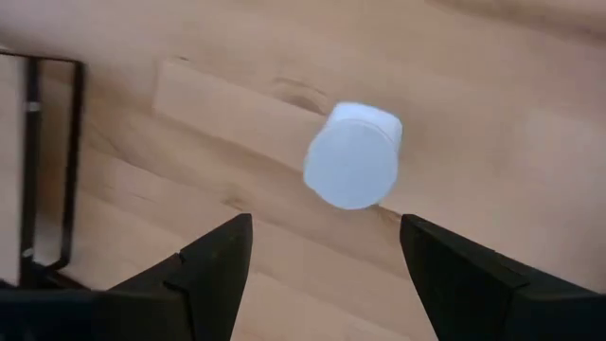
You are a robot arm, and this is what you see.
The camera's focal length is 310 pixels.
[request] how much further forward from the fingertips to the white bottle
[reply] 28 millimetres
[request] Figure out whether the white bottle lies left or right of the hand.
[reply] Right
